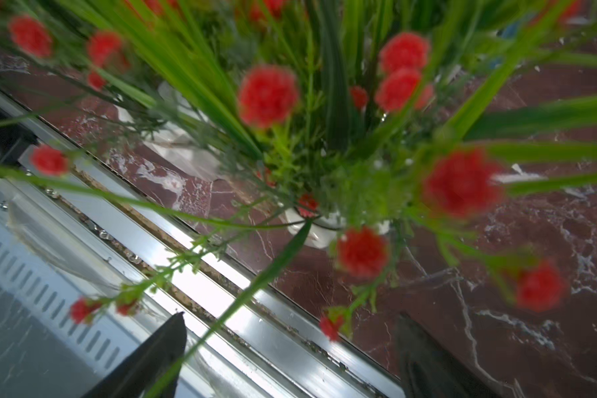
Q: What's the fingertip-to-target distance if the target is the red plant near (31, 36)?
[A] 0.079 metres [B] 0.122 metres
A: [B] 0.122 metres
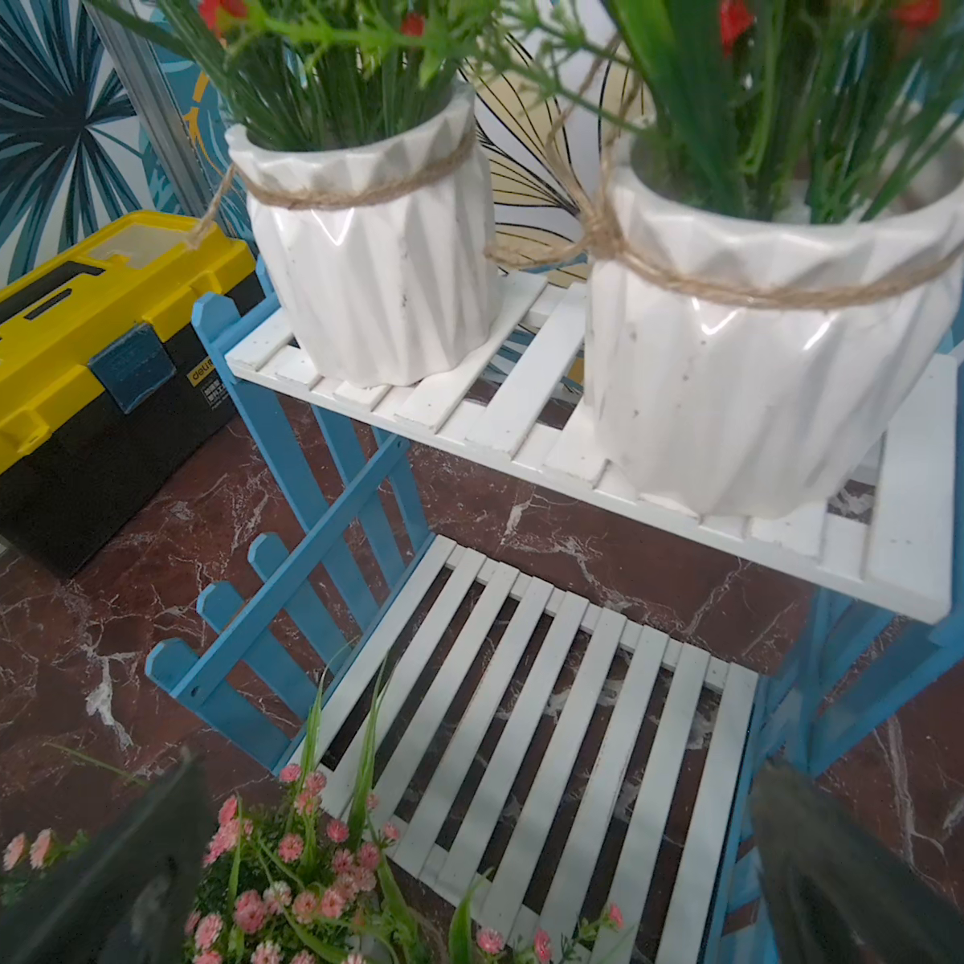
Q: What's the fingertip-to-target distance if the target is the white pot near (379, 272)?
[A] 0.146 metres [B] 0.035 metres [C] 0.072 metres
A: [A] 0.146 metres
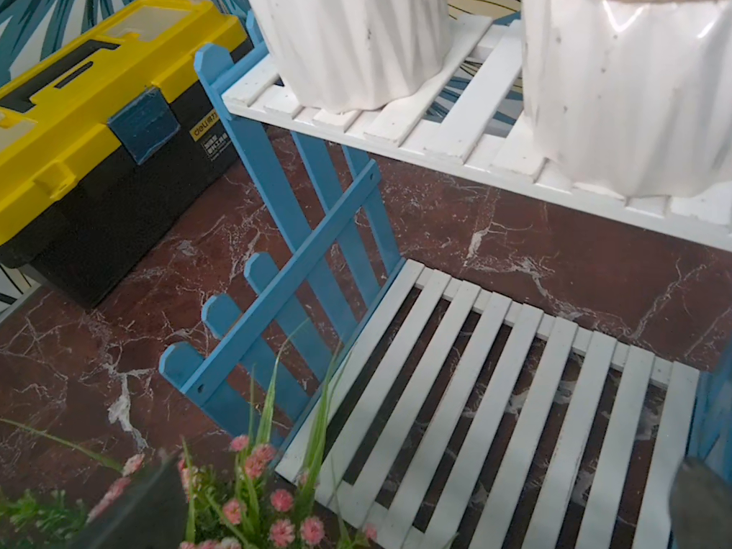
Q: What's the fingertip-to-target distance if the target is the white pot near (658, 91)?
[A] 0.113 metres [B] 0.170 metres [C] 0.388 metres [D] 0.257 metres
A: [A] 0.113 metres
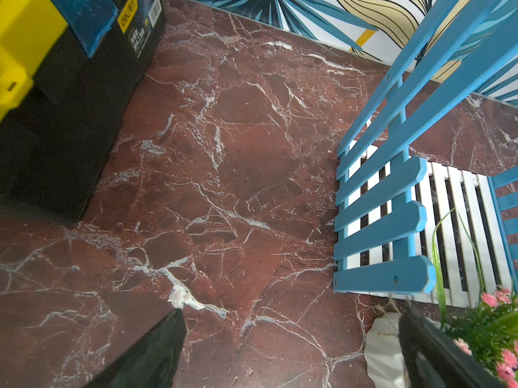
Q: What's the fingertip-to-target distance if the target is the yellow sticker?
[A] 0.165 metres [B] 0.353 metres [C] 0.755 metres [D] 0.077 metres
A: [B] 0.353 metres
